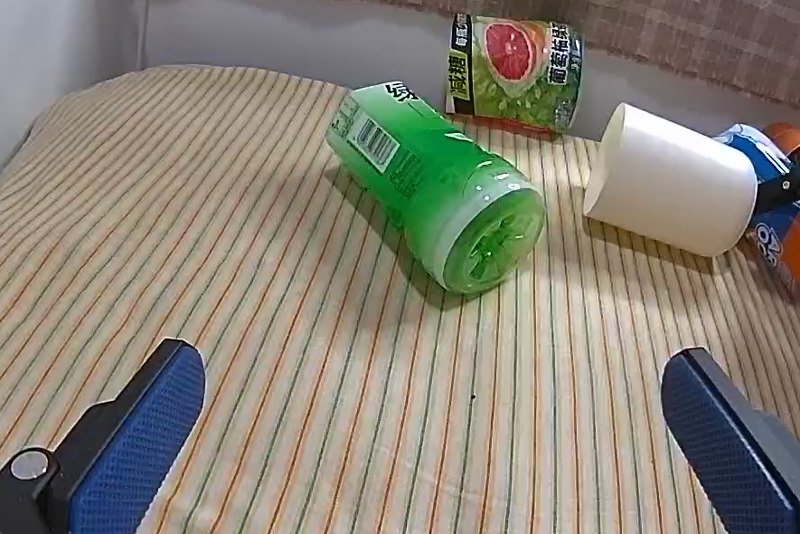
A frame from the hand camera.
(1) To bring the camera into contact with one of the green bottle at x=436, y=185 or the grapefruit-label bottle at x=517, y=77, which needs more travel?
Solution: The grapefruit-label bottle.
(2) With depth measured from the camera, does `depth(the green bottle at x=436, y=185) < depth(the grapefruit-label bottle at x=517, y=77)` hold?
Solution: Yes.
